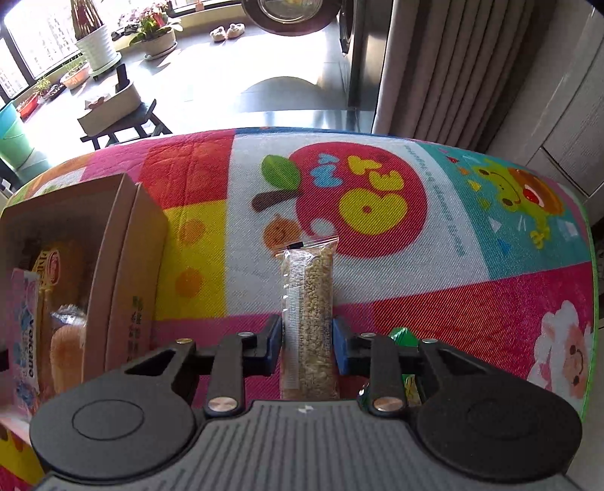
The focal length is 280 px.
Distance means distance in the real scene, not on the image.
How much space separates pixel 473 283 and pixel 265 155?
0.21 meters

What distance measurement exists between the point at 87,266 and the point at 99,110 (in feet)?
2.80

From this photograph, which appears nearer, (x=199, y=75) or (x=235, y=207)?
(x=235, y=207)

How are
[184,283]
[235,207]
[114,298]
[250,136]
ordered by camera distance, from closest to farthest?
[114,298] → [184,283] → [235,207] → [250,136]

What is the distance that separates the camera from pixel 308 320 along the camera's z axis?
0.13m

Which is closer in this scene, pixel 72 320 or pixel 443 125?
pixel 72 320

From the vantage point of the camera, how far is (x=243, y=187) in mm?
231

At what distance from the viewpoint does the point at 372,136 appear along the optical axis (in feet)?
0.95

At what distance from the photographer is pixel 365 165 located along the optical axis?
24.1 cm

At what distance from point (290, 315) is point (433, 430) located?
94 millimetres

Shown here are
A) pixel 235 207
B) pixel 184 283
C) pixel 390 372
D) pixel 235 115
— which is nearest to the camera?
pixel 390 372

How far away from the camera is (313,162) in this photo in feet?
0.80

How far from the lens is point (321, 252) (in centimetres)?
14.5

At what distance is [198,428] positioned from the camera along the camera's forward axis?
0.160 ft

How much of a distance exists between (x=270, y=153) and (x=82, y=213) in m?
0.18

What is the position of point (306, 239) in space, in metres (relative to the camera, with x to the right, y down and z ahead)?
(0.000, -0.012, 0.208)

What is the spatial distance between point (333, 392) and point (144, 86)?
191.5 centimetres

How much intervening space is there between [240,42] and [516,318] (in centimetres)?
202.2

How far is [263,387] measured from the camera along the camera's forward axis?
166mm

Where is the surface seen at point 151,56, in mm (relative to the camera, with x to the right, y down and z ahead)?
(-1141, -1467, 1460)

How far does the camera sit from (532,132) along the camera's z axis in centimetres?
38.6

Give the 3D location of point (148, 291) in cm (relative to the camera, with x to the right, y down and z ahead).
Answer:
(-11.5, 2.6, 18.1)

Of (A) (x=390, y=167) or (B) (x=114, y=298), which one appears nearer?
(B) (x=114, y=298)
